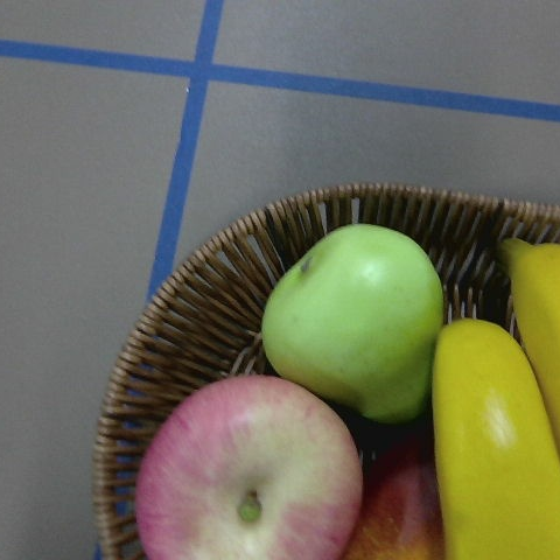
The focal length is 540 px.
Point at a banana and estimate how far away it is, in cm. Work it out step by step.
Pixel: (506, 506)
Edge pixels: (435, 448), (552, 435)
Span in pixels = sqrt((552 - 435)^2 + (448 - 435)^2) = 118 px
True span ≈ 3.4 cm
Distance = focal length * true span / span in pixels = 540 * 3.4 / 118 = 15.6 cm
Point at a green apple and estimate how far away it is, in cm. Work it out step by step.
Pixel: (352, 317)
Edge pixels: (337, 401), (371, 225)
Span in pixels = sqrt((371 - 337)^2 + (401 - 225)^2) = 179 px
True span ≈ 7.0 cm
Distance = focal length * true span / span in pixels = 540 * 7.0 / 179 = 21.1 cm
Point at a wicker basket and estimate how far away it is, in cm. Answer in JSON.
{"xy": [195, 335], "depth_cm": 24.2}
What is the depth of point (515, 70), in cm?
29.1
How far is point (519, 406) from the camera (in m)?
0.161
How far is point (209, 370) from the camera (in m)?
0.248
